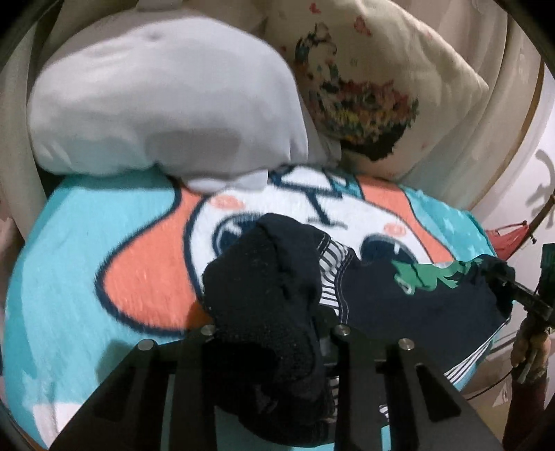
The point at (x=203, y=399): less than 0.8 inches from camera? No.
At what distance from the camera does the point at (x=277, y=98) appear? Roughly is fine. Its depth is about 8 inches.
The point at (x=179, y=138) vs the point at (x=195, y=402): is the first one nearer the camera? No.
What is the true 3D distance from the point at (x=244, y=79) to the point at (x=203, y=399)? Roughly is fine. The distance is about 9 inches.
